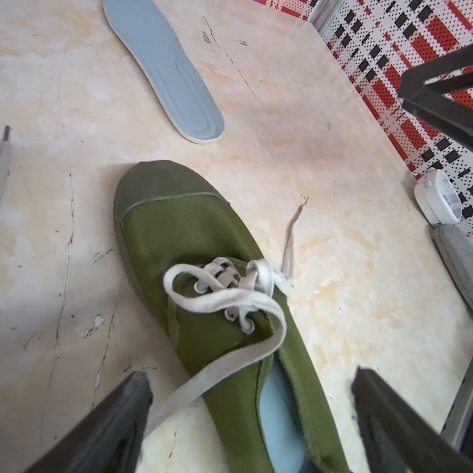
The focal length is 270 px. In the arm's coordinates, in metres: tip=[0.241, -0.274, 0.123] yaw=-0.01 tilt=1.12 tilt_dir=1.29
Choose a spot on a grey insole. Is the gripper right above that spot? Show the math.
Grey insole: pixel (279, 414)
Spot straight below the gripper: (194, 396)
Error right in the image: about 0.061 m
Error up in the image: about -0.007 m
Image right, in the arm's axes = (cos(yaw), sin(yaw)) = (cos(-0.01), sin(-0.01)) = (1.000, -0.010)
Image up, in the arm's axes = (-sin(yaw), cos(yaw)) = (0.010, 1.000)
Move = error right * image right + error up * image up = 0.061 * (1.000, -0.010) + (-0.007) * (0.010, 1.000) = (0.061, -0.008) m
Target = tip + move = (0.241, -0.274) + (0.061, -0.008) = (0.302, -0.282) m
Distance to move = sqrt(0.061^2 + (-0.008)^2) = 0.062 m
Lined up (within 0.02 m)? 0.062 >= 0.02, so no
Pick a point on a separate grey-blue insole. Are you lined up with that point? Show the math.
Separate grey-blue insole: pixel (142, 28)
Spot straight below the gripper: (194, 396)
Error right in the image: about -0.098 m
Error up in the image: about 0.352 m
Image right, in the arm's axes = (cos(yaw), sin(yaw)) = (cos(-0.01), sin(-0.01)) = (1.000, -0.010)
Image up, in the arm's axes = (-sin(yaw), cos(yaw)) = (0.010, 1.000)
Move = error right * image right + error up * image up = -0.098 * (1.000, -0.010) + 0.352 * (0.010, 1.000) = (-0.094, 0.353) m
Target = tip + move = (0.241, -0.274) + (-0.094, 0.353) = (0.147, 0.079) m
Distance to move = sqrt((-0.094)^2 + 0.353^2) = 0.365 m
Lined up (within 0.02 m)? 0.365 >= 0.02, so no
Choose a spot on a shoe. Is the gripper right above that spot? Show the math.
Shoe: pixel (205, 281)
Spot straight below the gripper: (194, 396)
Error right in the image: about -0.005 m, after correcting for the viewing angle (in raw pixels, the point is right of the landing spot)
Error up in the image: about 0.054 m
Image right, in the arm's axes = (cos(yaw), sin(yaw)) = (cos(-0.01), sin(-0.01)) = (1.000, -0.010)
Image up, in the arm's axes = (-sin(yaw), cos(yaw)) = (0.010, 1.000)
Move = error right * image right + error up * image up = -0.005 * (1.000, -0.010) + 0.054 * (0.010, 1.000) = (-0.004, 0.054) m
Target = tip + move = (0.241, -0.274) + (-0.004, 0.054) = (0.237, -0.220) m
Distance to move = sqrt((-0.004)^2 + 0.054^2) = 0.054 m
Lined up (within 0.02 m)? 0.054 >= 0.02, so no
